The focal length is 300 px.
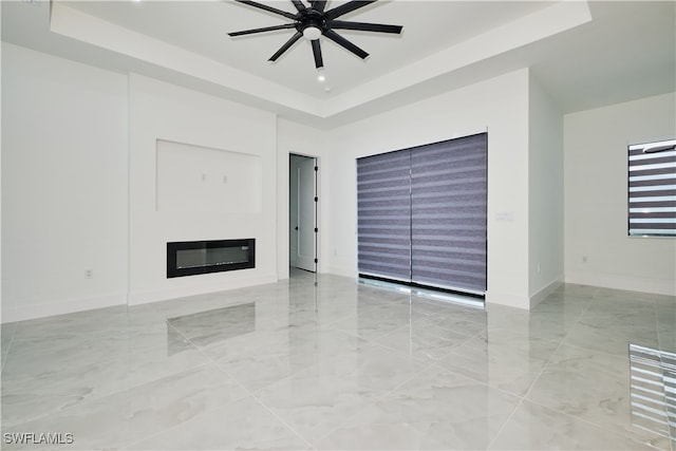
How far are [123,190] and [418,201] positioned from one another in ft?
15.4

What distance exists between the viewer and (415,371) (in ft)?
7.72

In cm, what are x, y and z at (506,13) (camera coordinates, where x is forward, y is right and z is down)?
(345, 196, -248)

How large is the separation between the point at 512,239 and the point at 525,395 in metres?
2.66

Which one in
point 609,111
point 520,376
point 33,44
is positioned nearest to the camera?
point 520,376

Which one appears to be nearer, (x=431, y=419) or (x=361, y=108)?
(x=431, y=419)

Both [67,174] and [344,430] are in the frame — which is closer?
[344,430]

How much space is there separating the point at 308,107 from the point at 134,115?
2905mm

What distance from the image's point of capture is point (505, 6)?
3340 millimetres

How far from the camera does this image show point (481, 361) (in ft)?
8.24

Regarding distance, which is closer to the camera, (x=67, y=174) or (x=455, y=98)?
(x=67, y=174)

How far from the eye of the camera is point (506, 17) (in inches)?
139

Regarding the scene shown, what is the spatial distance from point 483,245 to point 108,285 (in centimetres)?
551

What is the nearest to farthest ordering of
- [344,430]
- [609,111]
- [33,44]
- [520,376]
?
[344,430]
[520,376]
[33,44]
[609,111]

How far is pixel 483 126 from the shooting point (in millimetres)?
4449

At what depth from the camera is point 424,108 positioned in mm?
5152

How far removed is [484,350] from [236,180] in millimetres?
4751

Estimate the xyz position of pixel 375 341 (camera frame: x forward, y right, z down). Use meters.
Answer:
(2.95, 0.37, 1.16)

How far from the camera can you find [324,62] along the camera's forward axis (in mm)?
4527

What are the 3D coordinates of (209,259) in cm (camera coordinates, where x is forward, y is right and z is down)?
(508, -220, 58)

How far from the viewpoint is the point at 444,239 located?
16.0ft

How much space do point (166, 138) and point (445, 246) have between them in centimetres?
476

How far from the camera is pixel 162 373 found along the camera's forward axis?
2.33 metres
